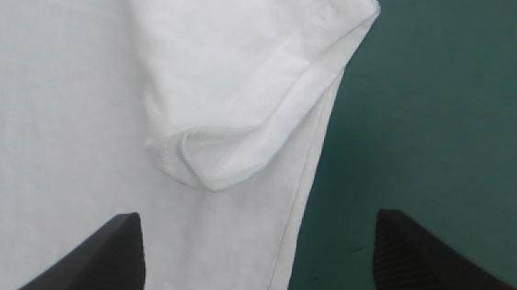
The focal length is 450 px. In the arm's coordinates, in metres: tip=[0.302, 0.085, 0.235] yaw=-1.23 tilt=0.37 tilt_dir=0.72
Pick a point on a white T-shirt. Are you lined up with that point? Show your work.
White T-shirt: pixel (251, 18)
Going straight down, the gripper lands at: (284, 177)
Error right in the picture ≈ -0.022 m
Error up in the picture ≈ 0.093 m
Picture right, in the arm's axes = (cos(yaw), sin(yaw)) = (cos(-1.23), sin(-1.23)) = (0.334, -0.942)
Picture up, in the arm's axes = (-sin(yaw), cos(yaw)) = (0.942, 0.334)
Move = error right × picture right + error up × picture up = -0.022 × (0.334, -0.942) + 0.093 × (0.942, 0.334) = (0.080, 0.052) m
Target = tip + move = (0.302, 0.085) + (0.080, 0.052) = (0.382, 0.137) m
Distance to move = √(0.080² + 0.052²) = 0.095 m
Lined up (within 0.02 m)? 0.095 ≥ 0.02, so no
